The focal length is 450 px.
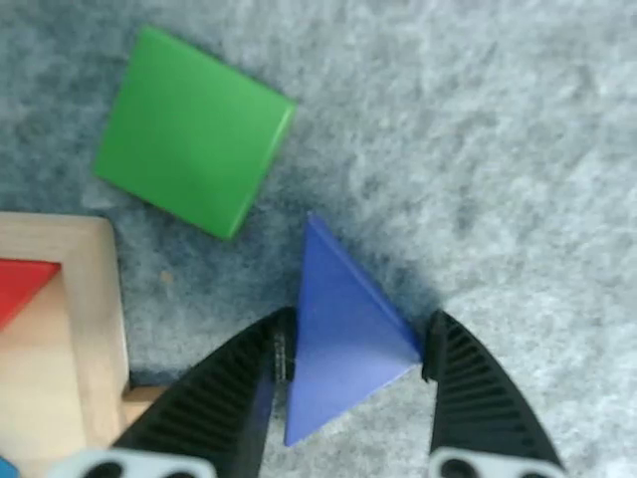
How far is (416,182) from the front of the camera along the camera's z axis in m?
0.11

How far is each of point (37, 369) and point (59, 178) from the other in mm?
54

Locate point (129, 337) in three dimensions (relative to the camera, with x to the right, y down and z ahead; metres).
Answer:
(-0.056, 0.027, 0.125)

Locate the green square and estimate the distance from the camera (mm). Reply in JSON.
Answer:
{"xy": [194, 128], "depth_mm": 98}

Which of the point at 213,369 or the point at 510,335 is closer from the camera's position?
the point at 213,369

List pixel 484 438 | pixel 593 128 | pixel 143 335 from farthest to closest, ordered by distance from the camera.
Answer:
1. pixel 143 335
2. pixel 593 128
3. pixel 484 438

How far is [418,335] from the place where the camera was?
0.392 feet

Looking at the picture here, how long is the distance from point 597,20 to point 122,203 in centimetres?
11.8

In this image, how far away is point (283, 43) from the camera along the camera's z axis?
0.331ft

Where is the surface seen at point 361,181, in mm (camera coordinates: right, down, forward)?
(8, -14, 109)

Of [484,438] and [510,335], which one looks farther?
[510,335]

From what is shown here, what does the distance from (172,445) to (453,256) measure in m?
0.07

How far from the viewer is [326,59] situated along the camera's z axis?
0.333 ft

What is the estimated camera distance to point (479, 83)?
101 mm

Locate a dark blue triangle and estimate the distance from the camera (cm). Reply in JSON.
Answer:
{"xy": [344, 335], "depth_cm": 10.9}

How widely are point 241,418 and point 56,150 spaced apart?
0.08m

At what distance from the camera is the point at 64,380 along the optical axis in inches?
4.92

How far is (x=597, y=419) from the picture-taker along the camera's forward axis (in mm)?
126

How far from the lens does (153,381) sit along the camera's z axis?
5.08 inches
